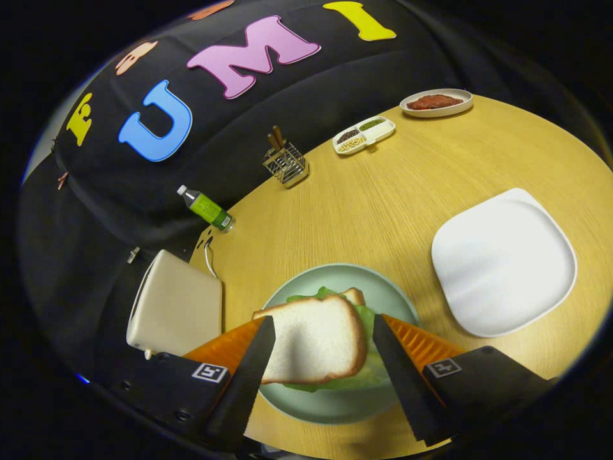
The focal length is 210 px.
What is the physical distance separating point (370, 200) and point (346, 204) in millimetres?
42

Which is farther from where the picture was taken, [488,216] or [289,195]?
[289,195]

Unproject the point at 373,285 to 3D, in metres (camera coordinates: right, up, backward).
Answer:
(0.066, -0.063, -0.192)

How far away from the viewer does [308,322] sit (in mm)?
173

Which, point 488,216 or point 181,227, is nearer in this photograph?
point 488,216

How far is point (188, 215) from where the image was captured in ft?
2.742

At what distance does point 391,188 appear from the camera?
28.3 centimetres

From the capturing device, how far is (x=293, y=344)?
0.165 m

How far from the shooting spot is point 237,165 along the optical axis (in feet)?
2.253

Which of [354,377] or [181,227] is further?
[181,227]

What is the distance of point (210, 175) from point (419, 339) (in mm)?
806

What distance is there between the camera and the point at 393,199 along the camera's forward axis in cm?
26.8

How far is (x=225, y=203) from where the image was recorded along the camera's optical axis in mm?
804

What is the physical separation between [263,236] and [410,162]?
0.322m

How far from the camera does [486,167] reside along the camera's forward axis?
186 mm

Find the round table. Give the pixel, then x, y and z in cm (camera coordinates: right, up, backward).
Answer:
(396,192), at (12.5, 6.2, -27.2)

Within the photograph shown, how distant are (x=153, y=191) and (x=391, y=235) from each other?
93.1 cm

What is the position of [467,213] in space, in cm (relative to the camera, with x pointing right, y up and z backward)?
(16.8, 2.2, -17.3)
